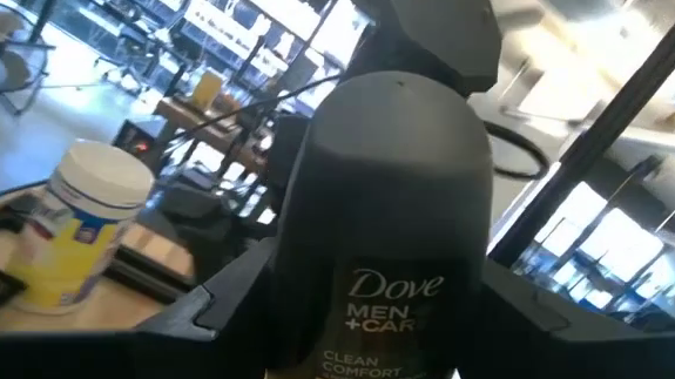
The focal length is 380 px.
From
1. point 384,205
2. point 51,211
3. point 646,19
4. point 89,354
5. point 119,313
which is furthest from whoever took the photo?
point 646,19

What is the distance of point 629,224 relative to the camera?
180.59 inches

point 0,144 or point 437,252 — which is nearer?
point 437,252

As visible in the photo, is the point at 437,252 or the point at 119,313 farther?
the point at 119,313

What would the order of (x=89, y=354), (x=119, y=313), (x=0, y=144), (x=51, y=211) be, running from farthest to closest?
1. (x=0, y=144)
2. (x=119, y=313)
3. (x=51, y=211)
4. (x=89, y=354)

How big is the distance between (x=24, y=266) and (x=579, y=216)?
534.0 centimetres

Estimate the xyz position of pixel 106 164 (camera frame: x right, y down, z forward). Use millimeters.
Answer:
(-280, -30, 449)

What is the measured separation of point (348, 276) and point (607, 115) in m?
0.725

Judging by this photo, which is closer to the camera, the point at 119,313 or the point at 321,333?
the point at 321,333

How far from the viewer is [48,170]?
7.031 feet

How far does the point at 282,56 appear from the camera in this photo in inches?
147.32

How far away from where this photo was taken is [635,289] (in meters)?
4.510

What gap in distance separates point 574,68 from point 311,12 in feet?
8.651

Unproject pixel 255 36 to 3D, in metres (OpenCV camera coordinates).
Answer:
(-0.835, -1.549, 3.825)

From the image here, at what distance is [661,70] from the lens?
60.7cm

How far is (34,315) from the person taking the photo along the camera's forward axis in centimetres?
45.9

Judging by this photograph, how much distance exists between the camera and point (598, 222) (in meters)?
4.595

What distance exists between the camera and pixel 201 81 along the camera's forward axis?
1.928 m

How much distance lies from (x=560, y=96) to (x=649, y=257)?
238.9 cm

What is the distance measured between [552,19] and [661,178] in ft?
8.733

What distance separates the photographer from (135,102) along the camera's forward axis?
13.129ft

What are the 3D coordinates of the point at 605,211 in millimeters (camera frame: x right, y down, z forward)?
(3207, 268, 4609)

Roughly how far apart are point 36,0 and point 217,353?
15.289 feet
